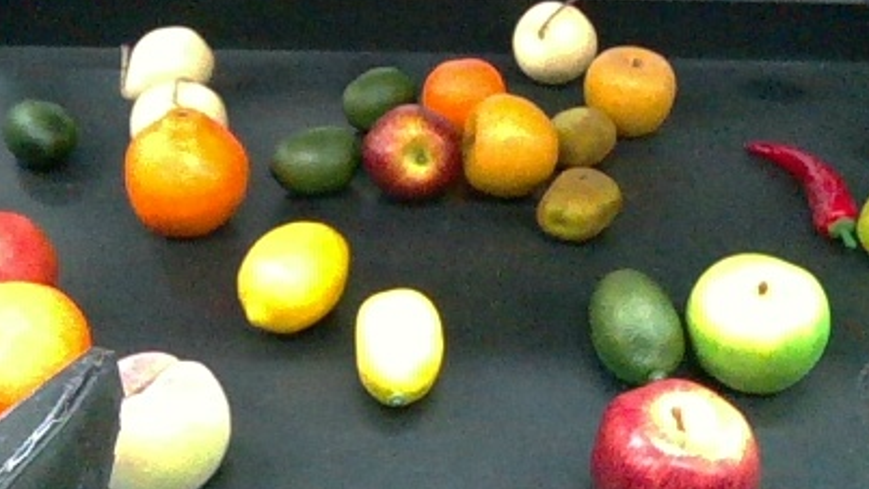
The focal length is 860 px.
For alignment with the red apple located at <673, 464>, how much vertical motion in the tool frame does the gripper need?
10.0 inches down.
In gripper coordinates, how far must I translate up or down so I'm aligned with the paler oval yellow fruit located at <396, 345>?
11.0 inches down.
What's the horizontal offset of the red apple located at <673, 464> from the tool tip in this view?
4.6 inches to the right.
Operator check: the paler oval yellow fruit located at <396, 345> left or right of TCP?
Left.
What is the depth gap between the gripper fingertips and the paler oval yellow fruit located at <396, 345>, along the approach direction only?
13.2 inches.
